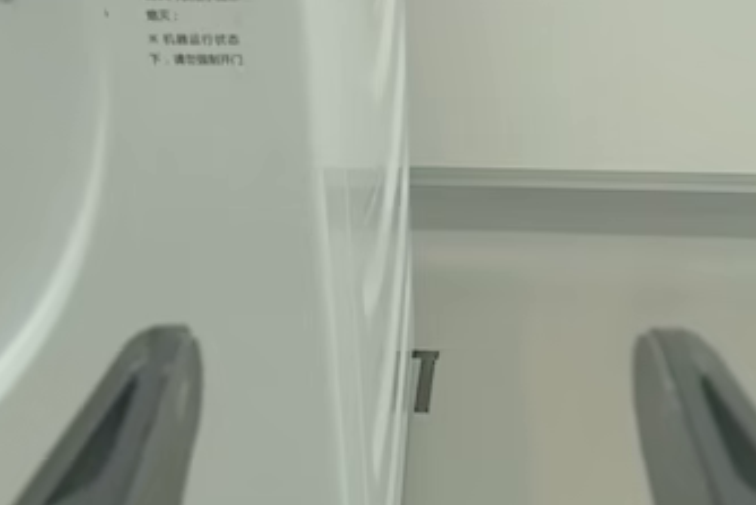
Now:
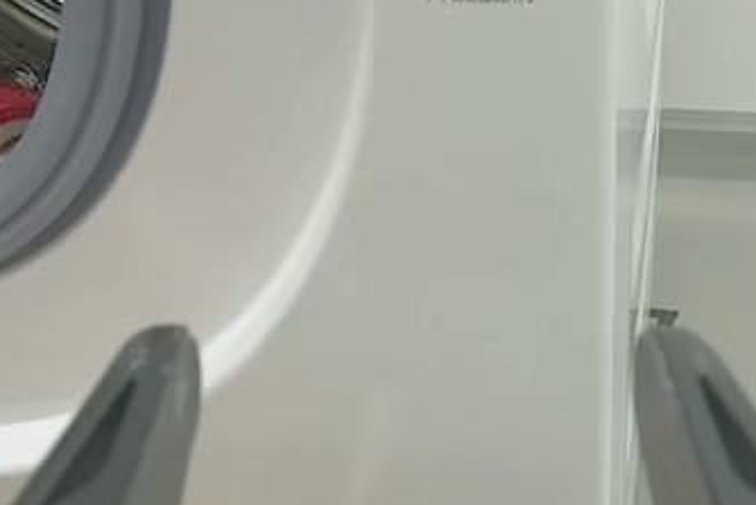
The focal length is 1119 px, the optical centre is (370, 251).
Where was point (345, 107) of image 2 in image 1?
[88, 159]
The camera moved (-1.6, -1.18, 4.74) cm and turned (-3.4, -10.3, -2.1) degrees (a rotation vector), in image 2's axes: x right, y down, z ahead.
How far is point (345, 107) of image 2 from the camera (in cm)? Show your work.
Match in image 1: (88, 159)
Lens distortion: small
Corrected for the turn = (88, 159) rotated by (3.4, 10.3, 2.1) degrees = (298, 89)
Shift in x = 298 − 345 = -47 px
Pixels from centre = 298 − 370 = -72 px
Depth = (focal length × move right − pixels from centre × move ahead) / shift = (1119 × (-1.6) − (-72) × 4.74) / (-47) = (-1790.4 − (-341.28)) / (-47) = -1449.12 / (-47) = 30.8 cm
